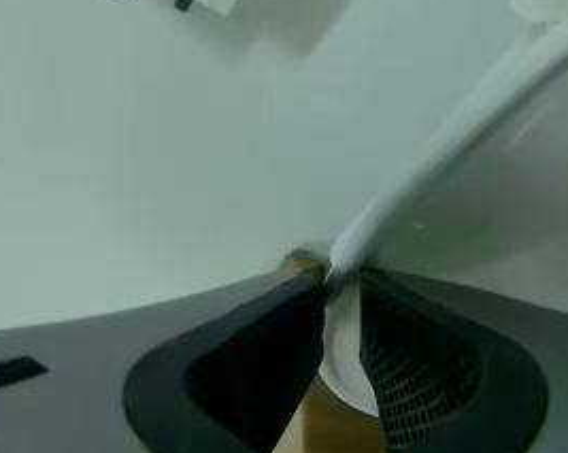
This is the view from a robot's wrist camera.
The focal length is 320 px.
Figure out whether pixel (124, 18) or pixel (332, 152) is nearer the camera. pixel (124, 18)
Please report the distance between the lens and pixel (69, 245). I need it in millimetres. approx. 574 millimetres
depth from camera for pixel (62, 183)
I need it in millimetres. approx. 477 millimetres
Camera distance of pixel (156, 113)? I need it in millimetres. approx. 390 millimetres
